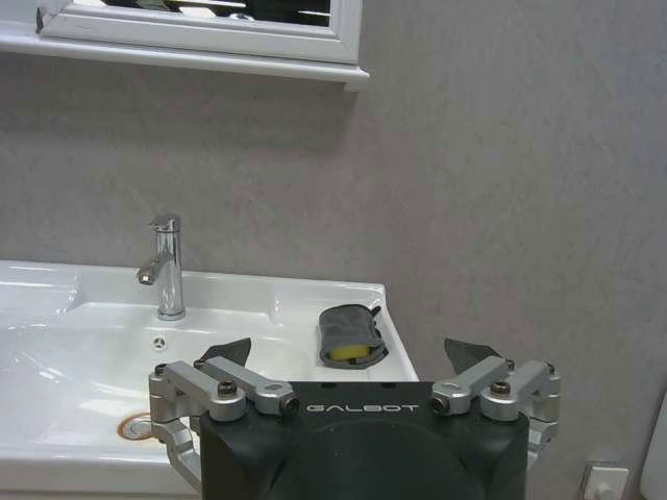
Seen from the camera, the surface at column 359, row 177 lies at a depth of 78.3 cm.
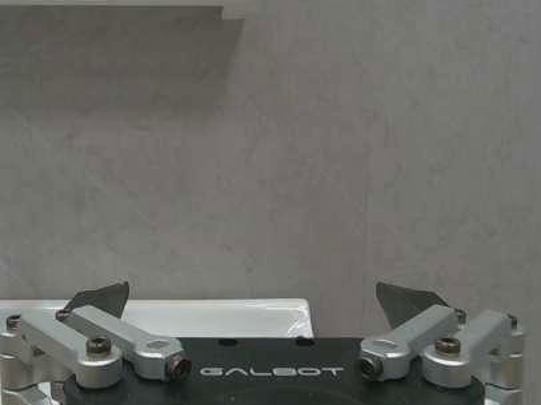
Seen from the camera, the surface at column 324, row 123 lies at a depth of 67.8 cm.
